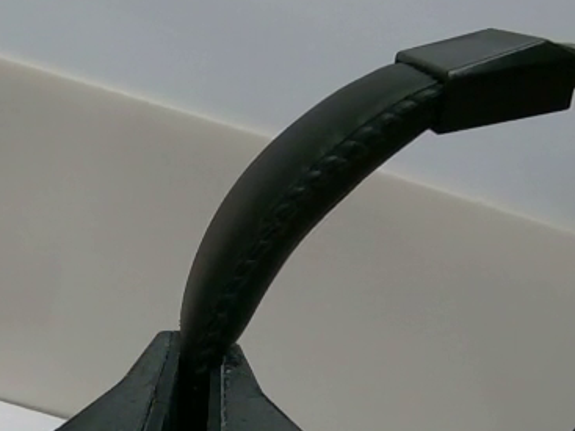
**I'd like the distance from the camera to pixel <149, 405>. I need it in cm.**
9.1

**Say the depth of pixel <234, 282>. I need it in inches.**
4.5

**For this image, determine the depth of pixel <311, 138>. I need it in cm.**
11.9

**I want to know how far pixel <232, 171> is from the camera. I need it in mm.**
643

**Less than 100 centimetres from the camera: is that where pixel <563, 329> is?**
yes

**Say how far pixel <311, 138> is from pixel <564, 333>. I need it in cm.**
74.4

